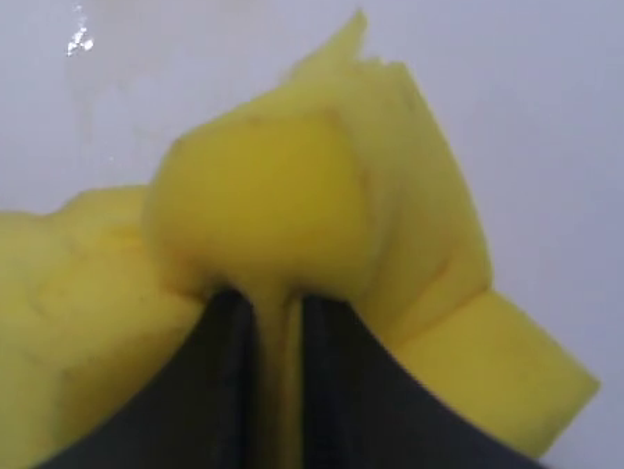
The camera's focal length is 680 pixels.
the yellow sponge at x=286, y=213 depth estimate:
107 millimeters
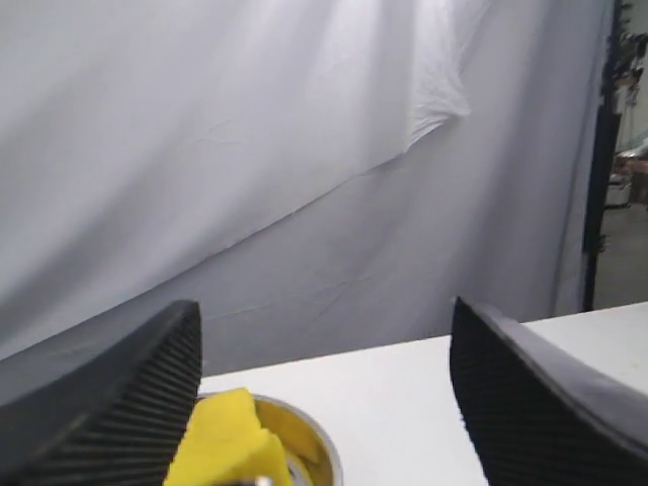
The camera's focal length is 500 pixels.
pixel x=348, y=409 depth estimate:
534 millimeters
